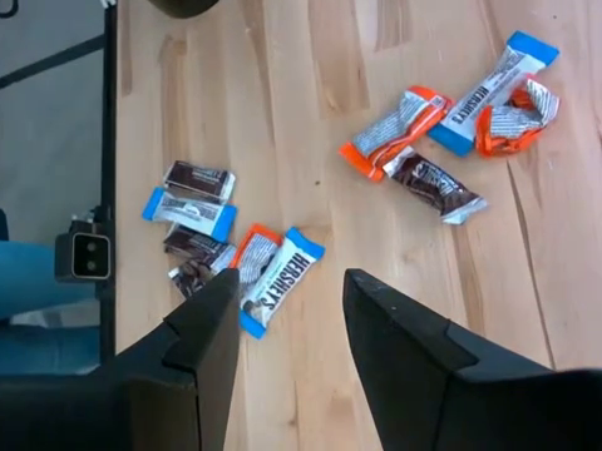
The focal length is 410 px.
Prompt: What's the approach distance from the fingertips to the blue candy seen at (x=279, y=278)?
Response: 7.7 inches along the approach axis.

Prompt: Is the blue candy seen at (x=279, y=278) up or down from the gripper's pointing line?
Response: It's down in the gripper's frame.

